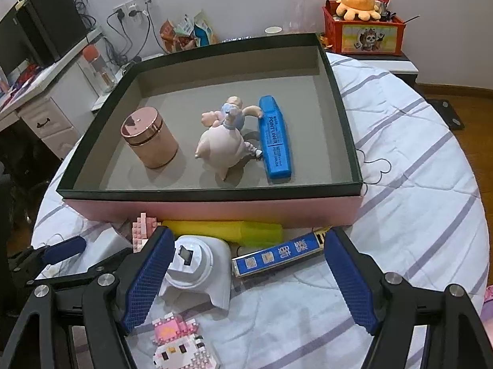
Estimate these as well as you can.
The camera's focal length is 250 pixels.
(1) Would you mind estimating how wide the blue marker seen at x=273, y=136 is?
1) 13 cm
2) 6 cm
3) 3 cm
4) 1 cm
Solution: 3
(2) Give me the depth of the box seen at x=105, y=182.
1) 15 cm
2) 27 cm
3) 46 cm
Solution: 2
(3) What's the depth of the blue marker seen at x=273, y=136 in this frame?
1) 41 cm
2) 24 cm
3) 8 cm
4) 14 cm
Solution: 2
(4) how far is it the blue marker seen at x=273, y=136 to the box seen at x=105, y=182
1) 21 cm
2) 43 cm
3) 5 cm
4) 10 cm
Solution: 1
